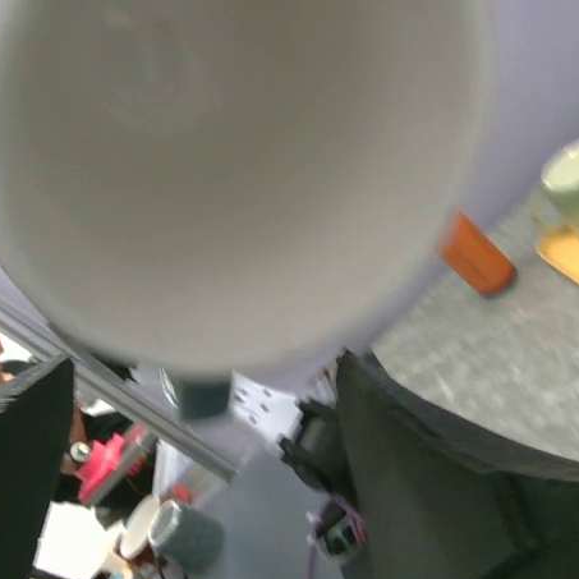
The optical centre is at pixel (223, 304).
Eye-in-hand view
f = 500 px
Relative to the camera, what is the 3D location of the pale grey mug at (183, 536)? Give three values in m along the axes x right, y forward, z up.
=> (-0.062, 0.781, -0.362)
